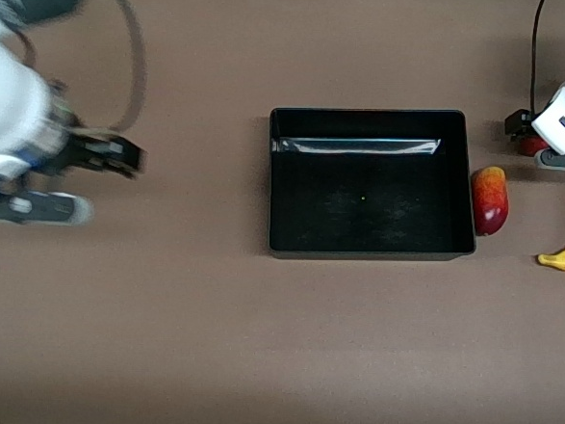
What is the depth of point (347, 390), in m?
0.996
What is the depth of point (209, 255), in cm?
106.6
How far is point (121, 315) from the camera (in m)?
1.031
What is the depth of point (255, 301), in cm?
103.9
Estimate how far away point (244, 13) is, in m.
1.216
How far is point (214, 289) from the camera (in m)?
1.046
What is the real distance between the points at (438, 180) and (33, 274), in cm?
71.2
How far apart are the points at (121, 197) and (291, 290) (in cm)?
33.8
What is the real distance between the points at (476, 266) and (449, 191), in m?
0.136
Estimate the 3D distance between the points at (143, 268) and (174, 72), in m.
0.372
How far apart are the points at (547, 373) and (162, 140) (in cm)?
75.4
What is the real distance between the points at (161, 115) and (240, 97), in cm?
14.8
